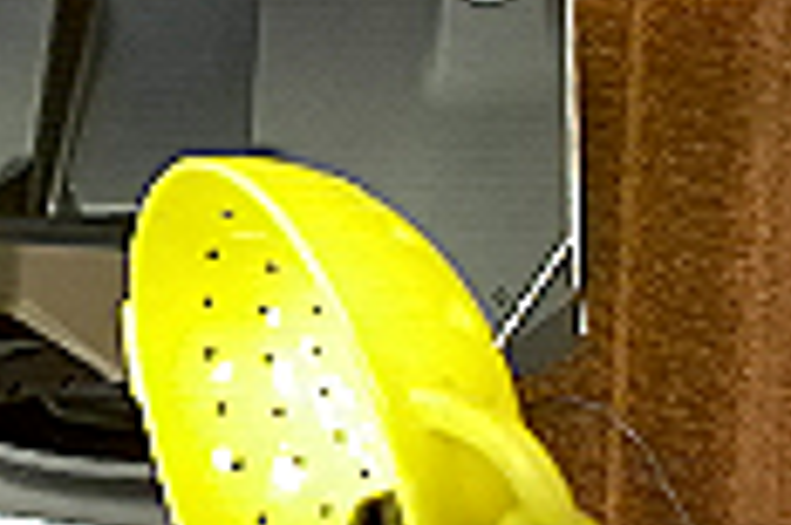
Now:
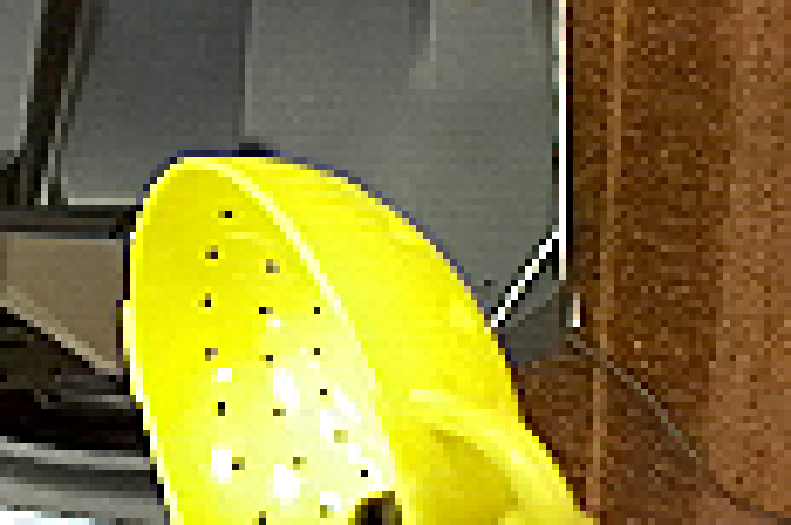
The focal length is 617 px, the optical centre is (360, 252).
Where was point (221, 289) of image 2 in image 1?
moved
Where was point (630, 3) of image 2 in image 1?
[637, 240]
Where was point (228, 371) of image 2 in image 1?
moved
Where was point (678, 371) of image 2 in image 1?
out of view
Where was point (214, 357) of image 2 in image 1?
moved
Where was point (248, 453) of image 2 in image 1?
moved
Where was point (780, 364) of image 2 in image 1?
out of view
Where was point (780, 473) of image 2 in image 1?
out of view
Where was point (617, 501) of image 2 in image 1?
out of view
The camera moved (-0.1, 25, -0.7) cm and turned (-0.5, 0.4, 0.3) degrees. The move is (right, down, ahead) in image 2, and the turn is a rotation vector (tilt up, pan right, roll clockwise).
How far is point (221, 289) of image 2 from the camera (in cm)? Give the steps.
Same point in image 1: it moved, so can't triangulate
Estimated depth: about 21.0 cm
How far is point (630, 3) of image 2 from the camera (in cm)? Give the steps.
Same point in image 1: (637, 240)
Lens distortion: small
Without the rotation = (637, 240) rotated by (0.5, -0.4, -0.3) degrees = (632, 233)
Shift in y = 233 - 3 = 230 px
Pixels from centre = 233 - 252 = -19 px
Depth = (focal length * move down - pixels from centre * move ahead) / shift = (617 * 25 - (-19) * (-0.7)) / 230 = (15425 - 13.3) / 230 = 15411.7 / 230 = 67.0 cm
